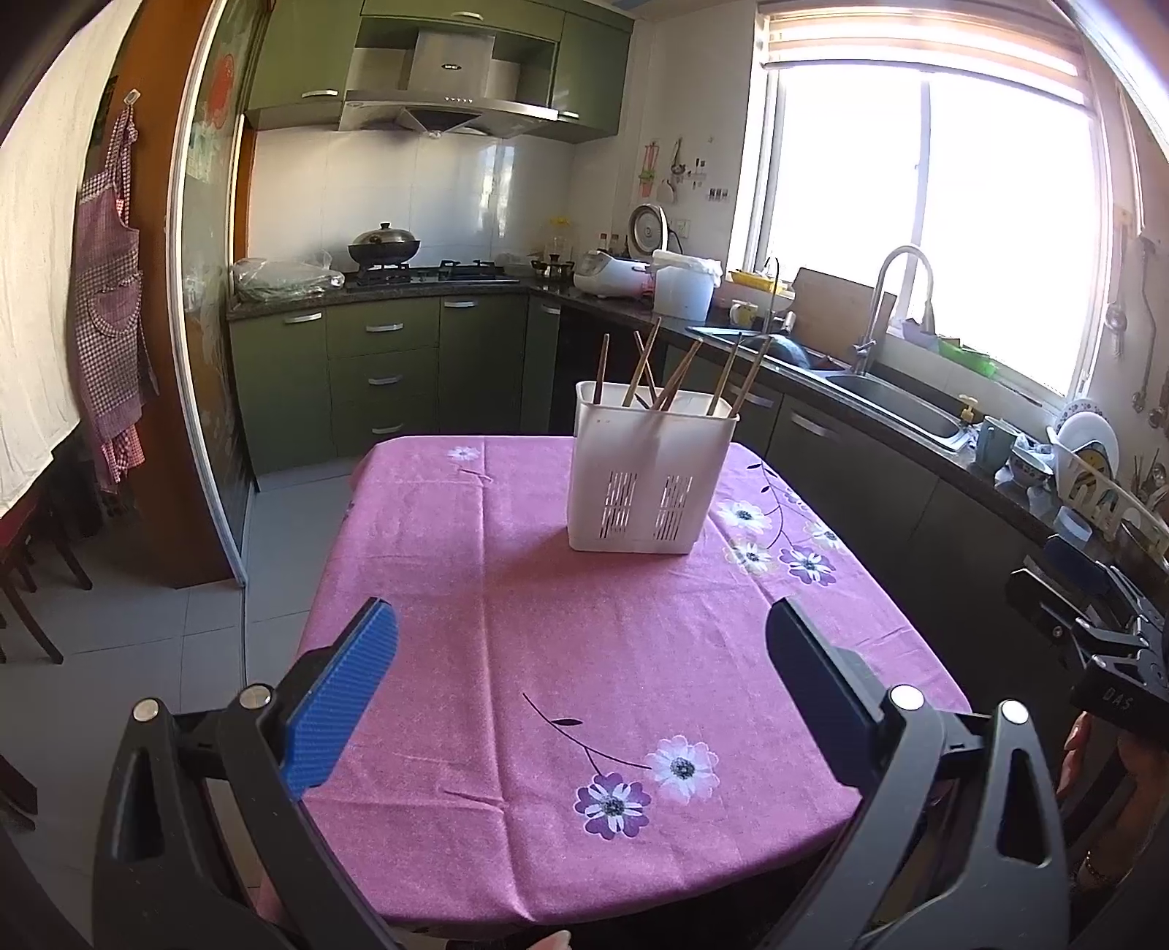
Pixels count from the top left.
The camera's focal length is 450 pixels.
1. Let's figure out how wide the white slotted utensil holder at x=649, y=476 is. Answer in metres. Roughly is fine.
0.14 m
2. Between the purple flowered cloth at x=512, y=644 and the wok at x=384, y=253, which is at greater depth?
the wok
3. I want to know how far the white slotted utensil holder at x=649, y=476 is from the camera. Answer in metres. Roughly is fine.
0.40 m
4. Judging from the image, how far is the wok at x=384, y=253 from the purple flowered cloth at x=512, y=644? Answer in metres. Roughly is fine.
1.81 m
